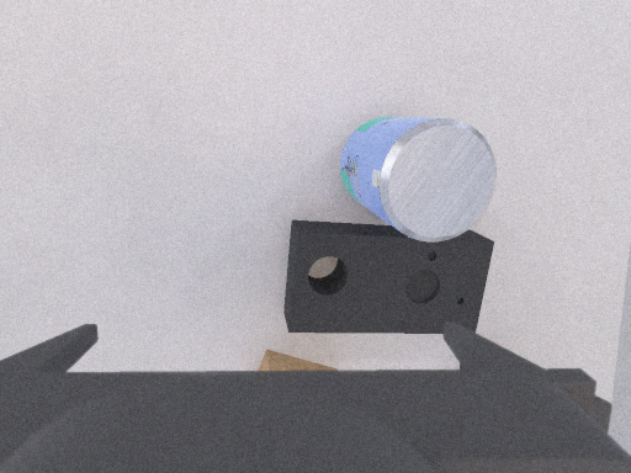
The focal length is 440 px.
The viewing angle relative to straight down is 18 degrees.
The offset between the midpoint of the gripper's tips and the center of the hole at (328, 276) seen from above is 8.1 centimeters.
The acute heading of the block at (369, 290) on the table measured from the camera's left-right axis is 6 degrees.
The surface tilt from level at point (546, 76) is 0 degrees.
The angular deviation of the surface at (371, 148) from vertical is 0 degrees.
